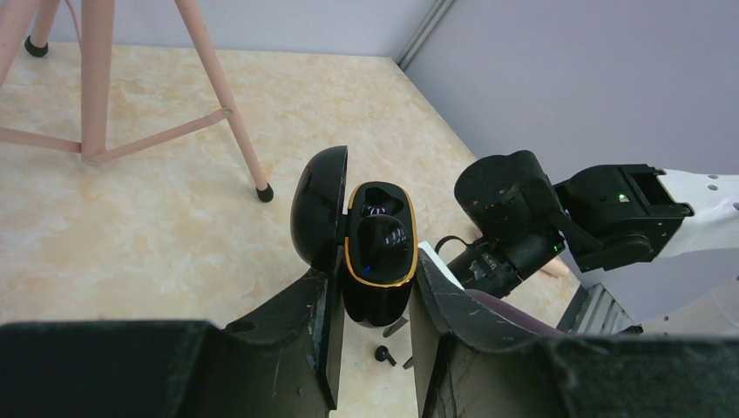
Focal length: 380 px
> Please identify which of the spot at x=494, y=30 and the spot at x=156, y=209 is nearest the camera.
The spot at x=156, y=209.
> Give me the direct distance from the spot at x=20, y=27 to the spot at x=156, y=209.
221 mm.
> For this photo, is the spot at x=34, y=37 or the spot at x=342, y=234 closer to the camera?
The spot at x=342, y=234.
> For this photo, is the spot at x=20, y=27 or the spot at x=647, y=266 closer to the camera?
The spot at x=20, y=27.
